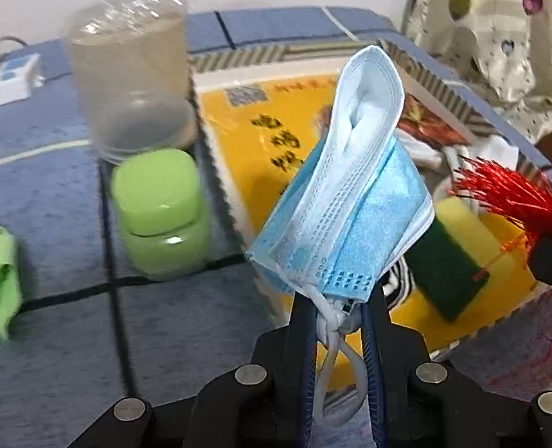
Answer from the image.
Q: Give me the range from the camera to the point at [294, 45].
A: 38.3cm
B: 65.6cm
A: A
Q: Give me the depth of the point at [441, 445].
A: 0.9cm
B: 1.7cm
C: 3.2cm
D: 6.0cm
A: D
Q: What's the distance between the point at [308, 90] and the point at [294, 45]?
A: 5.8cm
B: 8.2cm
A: A
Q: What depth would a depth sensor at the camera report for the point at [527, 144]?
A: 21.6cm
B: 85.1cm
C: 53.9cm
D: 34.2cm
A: D
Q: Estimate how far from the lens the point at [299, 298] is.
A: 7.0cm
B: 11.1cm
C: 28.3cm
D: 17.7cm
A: B
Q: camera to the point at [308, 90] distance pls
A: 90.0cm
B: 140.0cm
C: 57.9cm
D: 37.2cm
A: D
